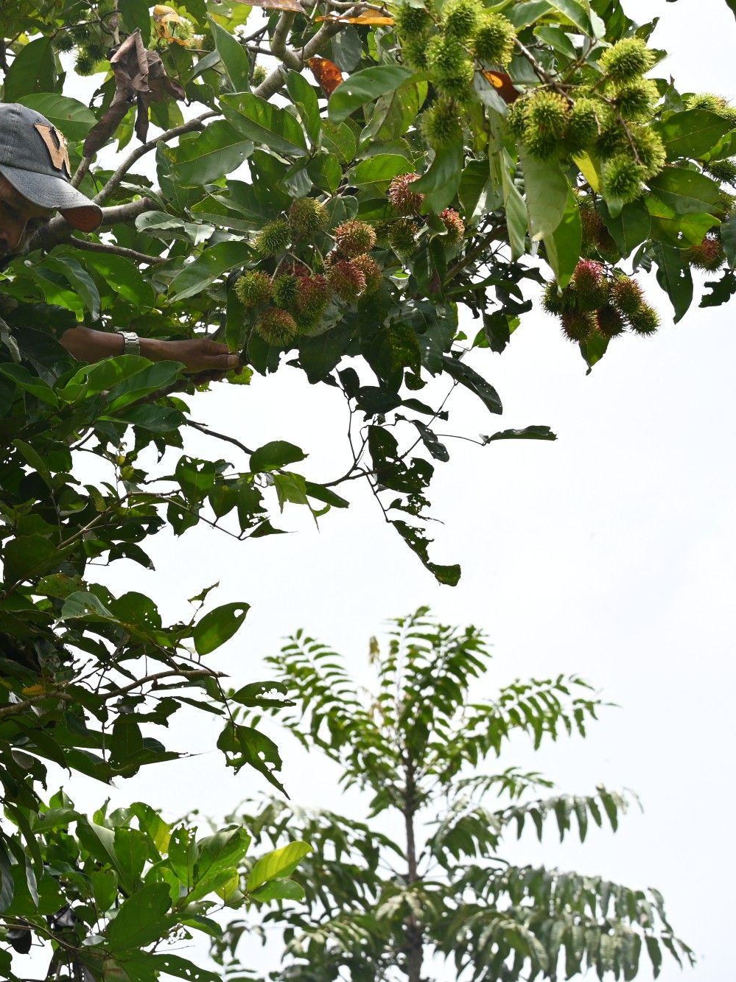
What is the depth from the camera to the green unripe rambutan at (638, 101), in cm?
496.8
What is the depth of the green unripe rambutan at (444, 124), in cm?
520.3
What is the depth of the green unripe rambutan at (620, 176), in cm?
499.1
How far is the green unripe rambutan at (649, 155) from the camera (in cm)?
499.8
